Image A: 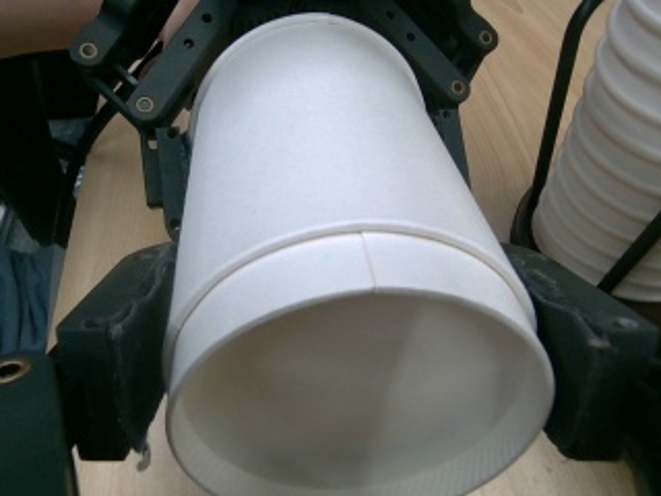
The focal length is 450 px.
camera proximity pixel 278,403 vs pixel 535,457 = Pixel 278,403.
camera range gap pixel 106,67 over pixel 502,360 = 68 millimeters.
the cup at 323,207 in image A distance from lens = 66 millimeters.
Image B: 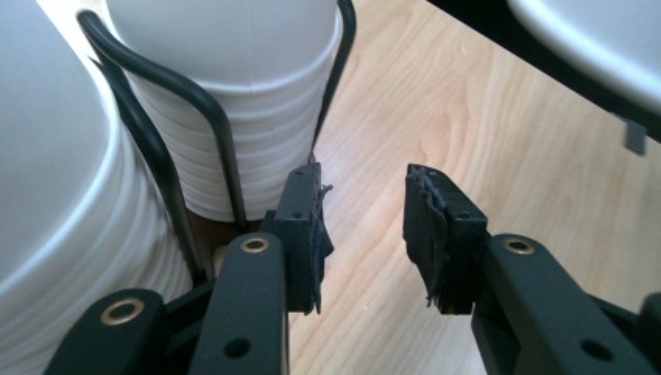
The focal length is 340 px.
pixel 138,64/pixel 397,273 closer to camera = Pixel 138,64.
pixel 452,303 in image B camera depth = 83 millimeters.
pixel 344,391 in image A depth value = 76 millimeters.
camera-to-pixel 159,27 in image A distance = 160 millimeters.
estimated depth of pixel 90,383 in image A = 64 millimeters.
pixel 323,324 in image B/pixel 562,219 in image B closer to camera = Pixel 323,324 in image B.
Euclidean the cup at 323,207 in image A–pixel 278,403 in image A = 35 millimeters.
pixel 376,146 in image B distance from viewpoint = 277 millimeters.
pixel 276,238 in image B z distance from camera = 73 millimeters.
